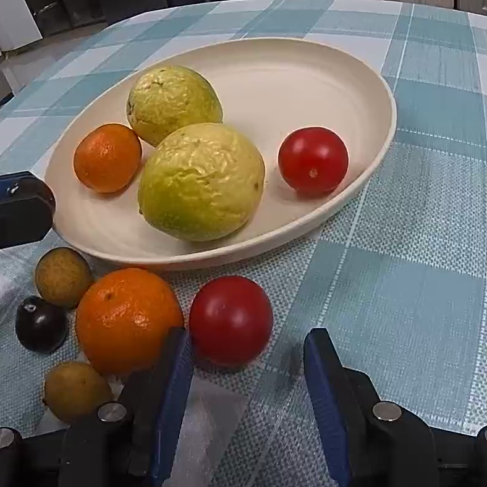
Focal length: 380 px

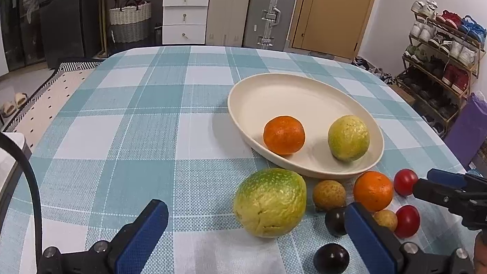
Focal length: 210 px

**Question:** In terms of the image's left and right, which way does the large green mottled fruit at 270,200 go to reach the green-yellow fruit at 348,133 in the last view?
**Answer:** right

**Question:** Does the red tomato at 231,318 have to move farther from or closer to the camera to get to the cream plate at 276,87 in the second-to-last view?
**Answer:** farther

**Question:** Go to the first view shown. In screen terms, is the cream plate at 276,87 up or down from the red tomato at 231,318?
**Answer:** up

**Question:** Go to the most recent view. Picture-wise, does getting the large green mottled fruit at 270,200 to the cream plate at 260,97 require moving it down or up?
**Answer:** up

